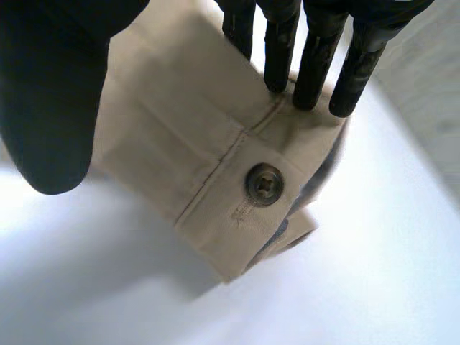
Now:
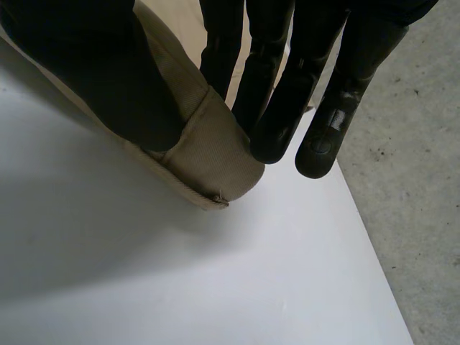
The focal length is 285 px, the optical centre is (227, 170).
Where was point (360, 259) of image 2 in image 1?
[450, 218]
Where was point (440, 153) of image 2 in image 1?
out of view
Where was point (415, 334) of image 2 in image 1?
out of view
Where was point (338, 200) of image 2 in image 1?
[422, 175]
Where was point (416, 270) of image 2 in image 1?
out of view
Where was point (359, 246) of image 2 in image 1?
[446, 207]
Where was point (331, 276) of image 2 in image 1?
[432, 246]
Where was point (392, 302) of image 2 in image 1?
out of view
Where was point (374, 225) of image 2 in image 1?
[457, 182]
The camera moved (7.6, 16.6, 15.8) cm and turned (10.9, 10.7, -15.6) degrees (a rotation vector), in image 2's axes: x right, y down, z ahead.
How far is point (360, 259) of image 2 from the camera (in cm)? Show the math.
In image 1: (450, 218)
Lens distortion: small
With the camera's turn undone = (450, 218) rotated by (-10.9, -10.7, 15.6) degrees = (360, 317)
Parallax in y = 317 - 259 = 58 px
Pixels from centre = 317 - 170 = 147 px
Depth = (focal length * move down - pixels from centre * move ahead) / parallax = (285 * 16.6 - 147 * 15.8) / 58 = (4731 - 2322.6) / 58 = 2408.4 / 58 = 41.5 cm
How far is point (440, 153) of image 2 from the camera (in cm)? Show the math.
In image 1: out of view, so can't triangulate
Depth ~ 45.2 cm
